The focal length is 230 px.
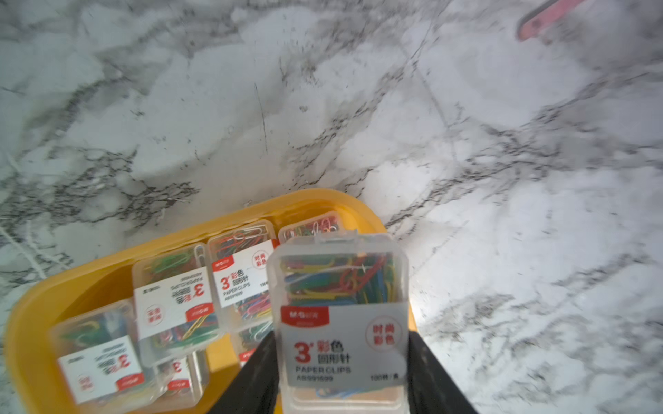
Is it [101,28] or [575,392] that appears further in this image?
[575,392]

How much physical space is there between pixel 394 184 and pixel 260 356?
15.2 cm

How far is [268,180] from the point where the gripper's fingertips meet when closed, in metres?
0.130

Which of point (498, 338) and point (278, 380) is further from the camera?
point (498, 338)

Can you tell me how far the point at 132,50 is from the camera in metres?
0.169

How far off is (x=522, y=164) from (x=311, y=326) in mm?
220

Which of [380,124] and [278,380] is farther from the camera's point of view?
[380,124]

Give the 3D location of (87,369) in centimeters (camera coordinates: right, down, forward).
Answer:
(-15.9, 9.3, 14.6)

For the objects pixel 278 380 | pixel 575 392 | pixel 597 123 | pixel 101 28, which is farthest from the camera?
pixel 575 392

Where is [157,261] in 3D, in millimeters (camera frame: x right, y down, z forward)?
(-120, 31, 153)

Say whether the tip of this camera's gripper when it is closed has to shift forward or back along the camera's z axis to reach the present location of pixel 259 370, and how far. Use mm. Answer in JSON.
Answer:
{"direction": "back", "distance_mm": 24}

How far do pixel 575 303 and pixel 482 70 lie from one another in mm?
218

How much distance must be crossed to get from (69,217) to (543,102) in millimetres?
390

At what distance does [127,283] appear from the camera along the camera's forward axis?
0.160 meters

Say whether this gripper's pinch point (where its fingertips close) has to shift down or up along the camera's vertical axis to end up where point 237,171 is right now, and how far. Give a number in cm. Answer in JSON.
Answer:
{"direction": "up", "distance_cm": 8.0}

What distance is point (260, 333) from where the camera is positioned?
0.164m

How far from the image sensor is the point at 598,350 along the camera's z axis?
8.91 inches

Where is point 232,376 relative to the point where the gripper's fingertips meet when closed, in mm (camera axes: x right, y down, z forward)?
(-91, 82, 103)

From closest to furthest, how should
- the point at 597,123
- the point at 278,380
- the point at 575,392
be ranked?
1. the point at 278,380
2. the point at 597,123
3. the point at 575,392

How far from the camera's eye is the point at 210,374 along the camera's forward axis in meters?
0.200

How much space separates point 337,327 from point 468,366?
8.74 inches

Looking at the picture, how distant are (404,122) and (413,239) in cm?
9.2

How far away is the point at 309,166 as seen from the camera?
0.187 m

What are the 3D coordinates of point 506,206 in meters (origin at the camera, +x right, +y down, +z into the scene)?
(0.145, -0.004, 0.201)

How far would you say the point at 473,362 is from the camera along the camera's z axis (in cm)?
22.0

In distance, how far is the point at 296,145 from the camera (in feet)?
0.605

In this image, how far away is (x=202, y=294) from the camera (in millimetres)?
154
